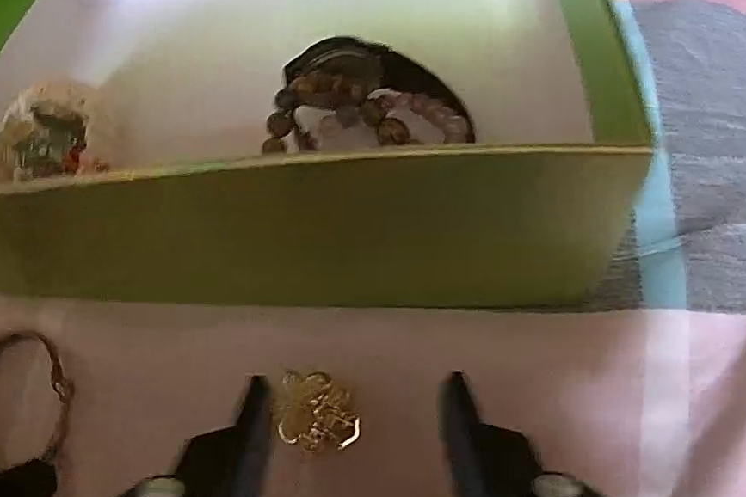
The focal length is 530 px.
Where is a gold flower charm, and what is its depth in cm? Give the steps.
Pixel: (318, 419)
Edges: (317, 452), (319, 372)
Apparent size = √((319 − 317)² + (452 − 372)²) = 80 px
Physical size ≈ 2.3 cm
Depth = focal length × physical size ÷ apparent size = 530 × 2.3 ÷ 80 = 15.2 cm
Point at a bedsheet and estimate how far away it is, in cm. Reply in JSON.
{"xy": [715, 384], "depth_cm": 12.4}
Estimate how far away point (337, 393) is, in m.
0.145
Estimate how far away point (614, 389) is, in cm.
13.2
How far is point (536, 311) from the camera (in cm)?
14.7
